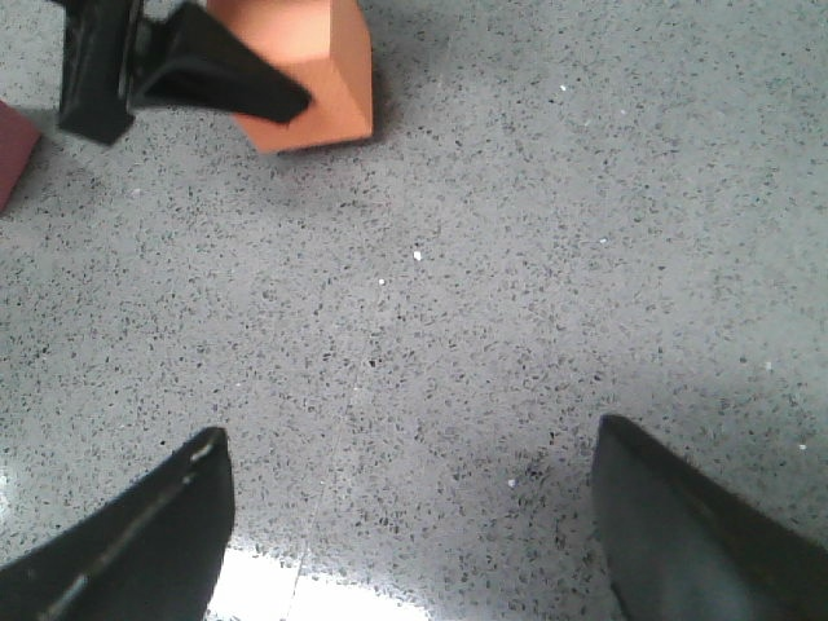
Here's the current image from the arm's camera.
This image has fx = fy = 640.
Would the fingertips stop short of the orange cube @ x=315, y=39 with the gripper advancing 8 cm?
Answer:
Yep.
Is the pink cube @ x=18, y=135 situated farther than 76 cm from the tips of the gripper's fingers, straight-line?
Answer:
Nope.
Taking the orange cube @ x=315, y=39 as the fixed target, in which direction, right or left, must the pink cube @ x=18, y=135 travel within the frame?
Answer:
Right.
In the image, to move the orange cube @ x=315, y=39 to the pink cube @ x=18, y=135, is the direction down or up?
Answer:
Down.
